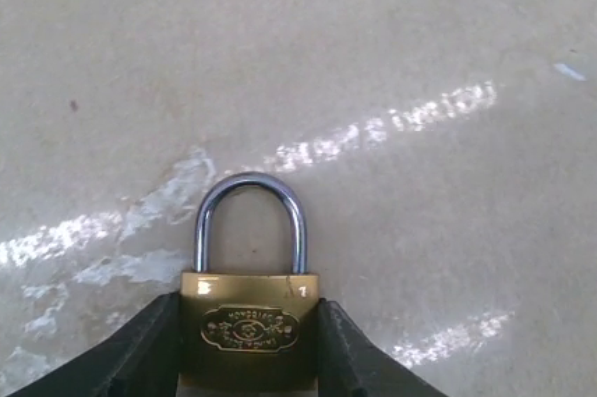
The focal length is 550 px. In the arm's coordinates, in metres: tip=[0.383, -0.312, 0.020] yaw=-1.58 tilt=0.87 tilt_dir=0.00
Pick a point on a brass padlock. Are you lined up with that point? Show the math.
Brass padlock: at (248, 325)
Going straight down, the gripper lands at: (248, 314)
Error right in the picture ~ 0.001 m
Error up in the picture ~ -0.002 m
Picture right, in the arm's axes = (cos(yaw), sin(yaw)) = (cos(-1.58), sin(-1.58)) = (-0.009, -1.000)
Picture up, in the arm's axes = (-sin(yaw), cos(yaw)) = (1.000, -0.009)
Move = error right * picture right + error up * picture up = 0.001 * (-0.009, -1.000) + (-0.002) * (1.000, -0.009) = (-0.002, -0.001) m
Target = tip + move = (0.383, -0.312) + (-0.002, -0.001) = (0.381, -0.313) m
Length of the move = sqrt((-0.002)**2 + (-0.001)**2) = 0.002 m
Lined up (within 0.02 m)? 0.002 < 0.02, so yes
